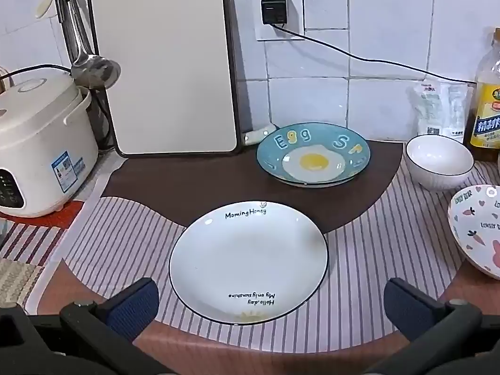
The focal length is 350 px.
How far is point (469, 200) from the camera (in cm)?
49.6
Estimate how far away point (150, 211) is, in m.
0.574
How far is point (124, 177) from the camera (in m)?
0.655
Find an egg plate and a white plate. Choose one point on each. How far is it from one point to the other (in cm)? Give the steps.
Egg plate: at (313, 154), depth: about 64.7 cm
White plate: at (249, 260), depth: about 47.3 cm
Difference in the image plane: about 20.1 cm
Depth difference = 64.7 - 47.3 = 17.4 cm
Straight-line distance = sqrt(difference in the image plane^2 + depth difference^2) = sqrt(20.1^2 + 17.4^2) = 26.6 cm
